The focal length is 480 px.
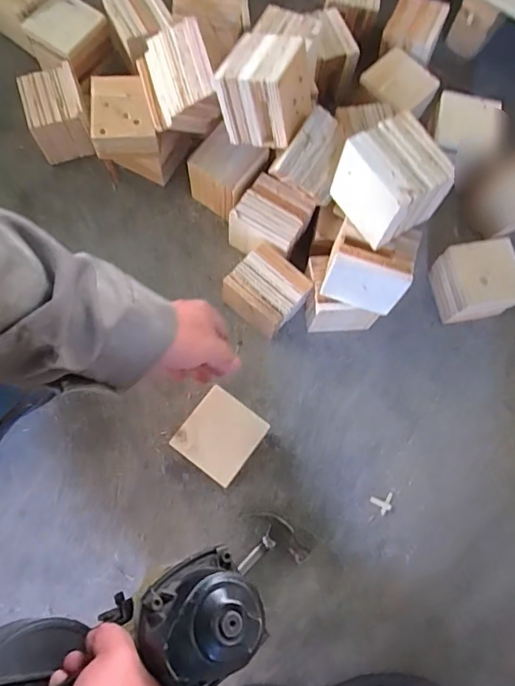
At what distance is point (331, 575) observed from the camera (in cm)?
61.8

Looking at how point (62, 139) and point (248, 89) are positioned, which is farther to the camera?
point (62, 139)

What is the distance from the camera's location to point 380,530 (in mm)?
639

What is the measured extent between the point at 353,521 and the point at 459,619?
0.176 metres

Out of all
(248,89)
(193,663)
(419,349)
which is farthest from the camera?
(419,349)

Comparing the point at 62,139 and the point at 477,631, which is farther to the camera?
the point at 62,139

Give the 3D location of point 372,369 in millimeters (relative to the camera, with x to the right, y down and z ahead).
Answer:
(166, 38, 692)

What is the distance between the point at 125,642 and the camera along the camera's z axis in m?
0.374

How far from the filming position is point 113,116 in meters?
0.653

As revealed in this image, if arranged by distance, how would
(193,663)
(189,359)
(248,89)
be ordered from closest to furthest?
(193,663)
(189,359)
(248,89)

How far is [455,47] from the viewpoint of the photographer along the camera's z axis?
891 millimetres

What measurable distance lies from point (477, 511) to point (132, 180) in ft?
2.346

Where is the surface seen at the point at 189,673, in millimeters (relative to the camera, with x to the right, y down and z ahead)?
(-51, 247, 358)

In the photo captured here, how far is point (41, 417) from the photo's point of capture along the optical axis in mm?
644

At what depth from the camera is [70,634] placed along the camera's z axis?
0.468 metres

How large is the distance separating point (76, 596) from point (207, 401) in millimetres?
293

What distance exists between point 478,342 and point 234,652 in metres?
0.553

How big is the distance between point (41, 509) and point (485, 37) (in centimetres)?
105.7

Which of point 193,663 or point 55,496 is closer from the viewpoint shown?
point 193,663

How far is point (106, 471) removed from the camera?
2.082 ft

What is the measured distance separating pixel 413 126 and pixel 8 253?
0.422 m

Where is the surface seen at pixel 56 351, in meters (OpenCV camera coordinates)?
(-0.144, 0.006, 0.342)

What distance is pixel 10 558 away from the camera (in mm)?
600
